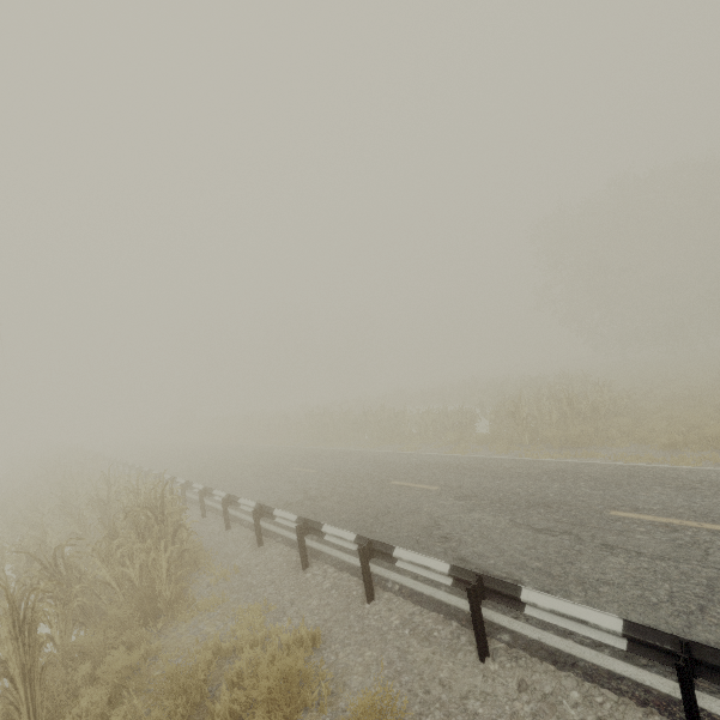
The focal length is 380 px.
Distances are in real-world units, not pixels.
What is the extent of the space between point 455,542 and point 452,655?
255 cm

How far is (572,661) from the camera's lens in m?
4.31

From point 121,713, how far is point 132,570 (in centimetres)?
290

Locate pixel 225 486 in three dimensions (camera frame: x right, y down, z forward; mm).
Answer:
(-5311, 5018, 15096)

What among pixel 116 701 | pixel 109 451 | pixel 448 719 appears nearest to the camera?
pixel 448 719

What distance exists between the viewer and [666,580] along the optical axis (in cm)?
519

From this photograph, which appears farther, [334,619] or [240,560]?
[240,560]

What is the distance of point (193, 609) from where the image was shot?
6946 mm

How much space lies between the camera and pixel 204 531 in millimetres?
11026

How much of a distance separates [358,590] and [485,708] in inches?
114

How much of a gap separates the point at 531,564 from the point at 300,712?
388 centimetres

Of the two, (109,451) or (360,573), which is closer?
(360,573)

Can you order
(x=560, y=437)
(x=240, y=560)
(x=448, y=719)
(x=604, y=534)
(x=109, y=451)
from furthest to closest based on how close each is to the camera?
(x=109, y=451), (x=560, y=437), (x=240, y=560), (x=604, y=534), (x=448, y=719)

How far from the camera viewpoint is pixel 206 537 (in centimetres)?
1051

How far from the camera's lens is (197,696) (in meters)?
4.60

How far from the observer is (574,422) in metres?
14.1

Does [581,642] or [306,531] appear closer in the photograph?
[581,642]

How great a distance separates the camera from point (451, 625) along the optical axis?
533 centimetres

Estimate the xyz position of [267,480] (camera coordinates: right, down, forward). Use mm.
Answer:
(-3557, 4648, 14692)
